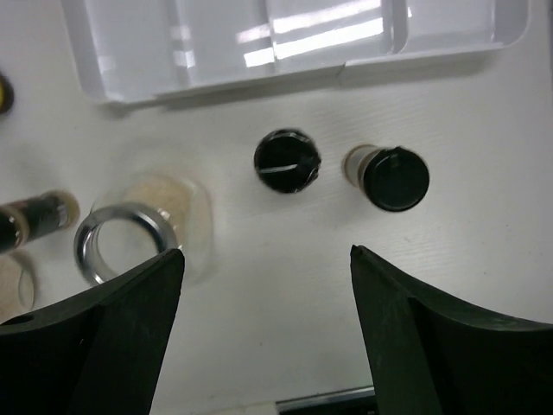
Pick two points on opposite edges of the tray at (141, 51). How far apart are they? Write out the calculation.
Physical span ≈ 34.4 cm
Edges: (73, 51), (475, 51)
Span in the image = 475 - 73 = 402 px
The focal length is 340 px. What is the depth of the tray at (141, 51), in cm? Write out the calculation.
Depth = focal length * physical span / span in the image = 340 * 34.4 / 402 = 29.1 cm
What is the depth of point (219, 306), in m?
0.352
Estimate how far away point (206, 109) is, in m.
0.309
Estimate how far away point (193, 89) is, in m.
0.295
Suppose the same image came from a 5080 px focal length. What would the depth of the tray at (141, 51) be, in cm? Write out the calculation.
Depth = focal length * physical span / span in the image = 5080 * 34.4 / 402 = 434.7 cm
